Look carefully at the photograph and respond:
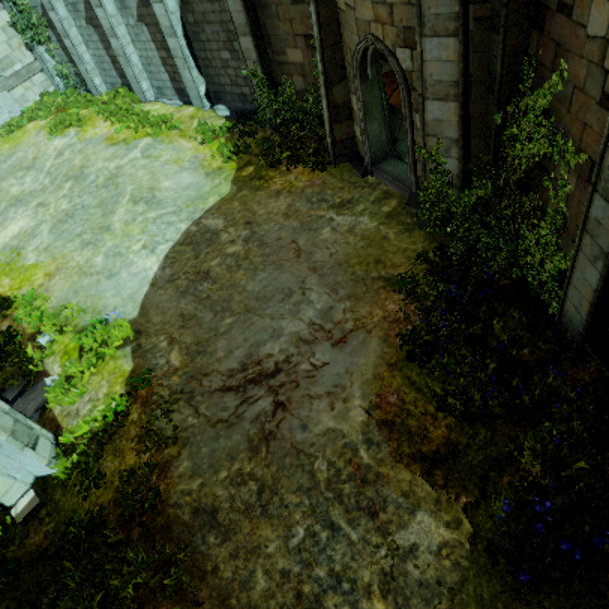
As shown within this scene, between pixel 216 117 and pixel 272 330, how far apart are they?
11.0 meters

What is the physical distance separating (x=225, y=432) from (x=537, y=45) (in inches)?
350

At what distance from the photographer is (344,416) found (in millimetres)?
9045

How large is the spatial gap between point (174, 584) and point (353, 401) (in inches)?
160

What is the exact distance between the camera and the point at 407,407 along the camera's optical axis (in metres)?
8.81

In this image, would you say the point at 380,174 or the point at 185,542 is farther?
the point at 380,174

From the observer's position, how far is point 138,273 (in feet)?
42.4

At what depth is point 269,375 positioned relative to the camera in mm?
10030

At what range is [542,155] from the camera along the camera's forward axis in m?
8.33

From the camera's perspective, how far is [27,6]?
2064 centimetres

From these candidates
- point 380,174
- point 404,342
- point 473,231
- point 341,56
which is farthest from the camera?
point 380,174

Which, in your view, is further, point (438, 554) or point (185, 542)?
point (185, 542)

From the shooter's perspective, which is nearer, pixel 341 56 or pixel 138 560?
pixel 138 560

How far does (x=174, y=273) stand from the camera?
12.6 metres

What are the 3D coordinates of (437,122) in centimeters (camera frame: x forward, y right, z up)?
(933, 266, 368)

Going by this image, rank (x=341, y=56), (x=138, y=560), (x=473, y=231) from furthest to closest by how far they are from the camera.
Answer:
1. (x=341, y=56)
2. (x=473, y=231)
3. (x=138, y=560)

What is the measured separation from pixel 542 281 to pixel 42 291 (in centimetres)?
1251

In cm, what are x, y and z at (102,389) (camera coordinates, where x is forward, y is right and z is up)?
(1051, -434, -177)

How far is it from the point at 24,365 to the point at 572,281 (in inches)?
478

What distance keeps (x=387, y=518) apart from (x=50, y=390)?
7.61 meters

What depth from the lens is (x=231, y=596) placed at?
7770mm

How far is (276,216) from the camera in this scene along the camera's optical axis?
1317 centimetres

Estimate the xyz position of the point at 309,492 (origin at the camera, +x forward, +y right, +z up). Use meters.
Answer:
(8.39, 0.08, -3.09)
